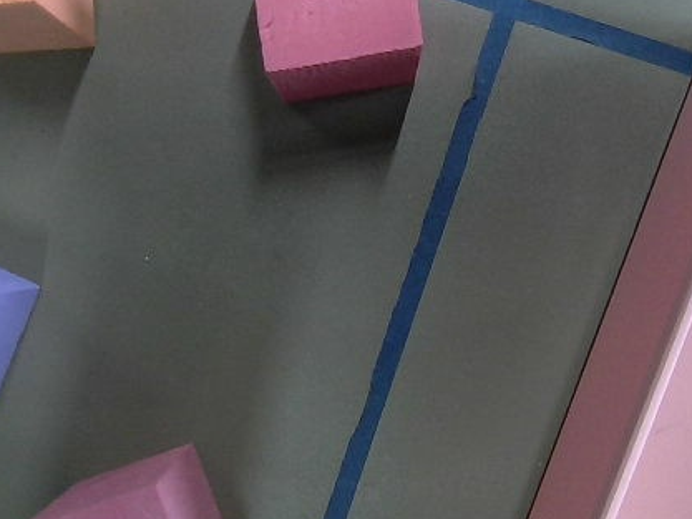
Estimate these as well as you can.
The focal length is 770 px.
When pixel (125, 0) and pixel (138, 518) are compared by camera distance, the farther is pixel (125, 0).
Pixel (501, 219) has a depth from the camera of 34.1 cm.
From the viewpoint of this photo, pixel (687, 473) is 33.7 cm away.
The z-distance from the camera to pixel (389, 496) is 34.4 cm.
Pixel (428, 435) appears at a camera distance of 34.3 cm.
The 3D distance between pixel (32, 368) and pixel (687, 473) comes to 30.0 cm.
